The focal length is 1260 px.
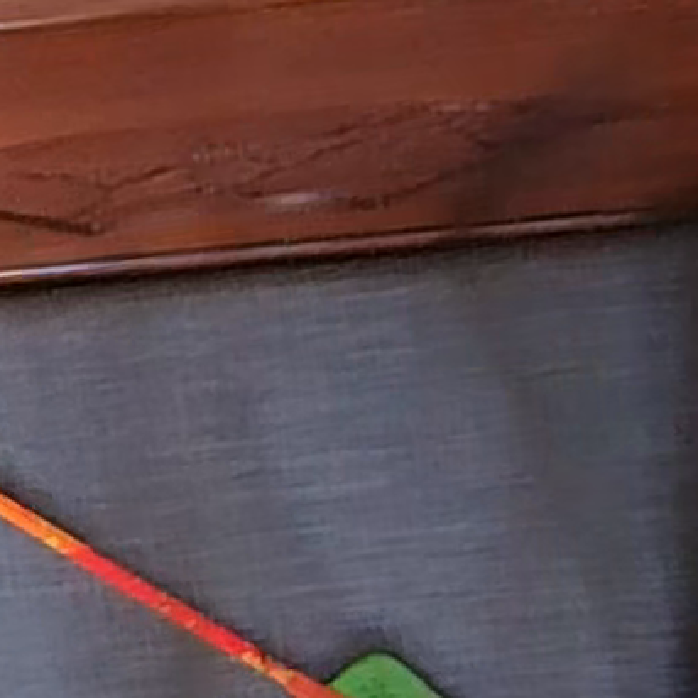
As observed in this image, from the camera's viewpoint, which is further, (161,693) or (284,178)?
(161,693)

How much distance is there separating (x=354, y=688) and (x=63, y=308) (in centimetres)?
31.4

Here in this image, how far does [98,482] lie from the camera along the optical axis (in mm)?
811

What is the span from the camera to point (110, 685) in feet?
2.620

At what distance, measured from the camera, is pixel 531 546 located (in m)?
0.823

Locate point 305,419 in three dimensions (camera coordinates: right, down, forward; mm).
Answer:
(-29, 47, 826)

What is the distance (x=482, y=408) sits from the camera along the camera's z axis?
83.1 centimetres

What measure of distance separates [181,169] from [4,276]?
235 millimetres

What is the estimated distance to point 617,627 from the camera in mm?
828

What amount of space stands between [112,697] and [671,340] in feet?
1.426

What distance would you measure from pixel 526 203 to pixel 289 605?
0.960 ft

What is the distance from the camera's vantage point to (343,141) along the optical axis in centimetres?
61.8

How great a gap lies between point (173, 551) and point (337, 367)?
0.162 metres

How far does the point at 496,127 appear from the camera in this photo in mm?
643

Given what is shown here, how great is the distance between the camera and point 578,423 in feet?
2.761

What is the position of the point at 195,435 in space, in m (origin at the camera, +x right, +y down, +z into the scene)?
(-0.100, 0.056, 0.818)

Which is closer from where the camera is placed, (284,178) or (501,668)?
(284,178)

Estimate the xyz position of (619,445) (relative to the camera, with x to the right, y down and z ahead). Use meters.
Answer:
(0.175, 0.064, 0.846)

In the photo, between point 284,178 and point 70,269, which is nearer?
point 284,178

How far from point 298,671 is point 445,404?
0.653 ft

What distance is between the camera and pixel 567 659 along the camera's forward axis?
0.820 meters
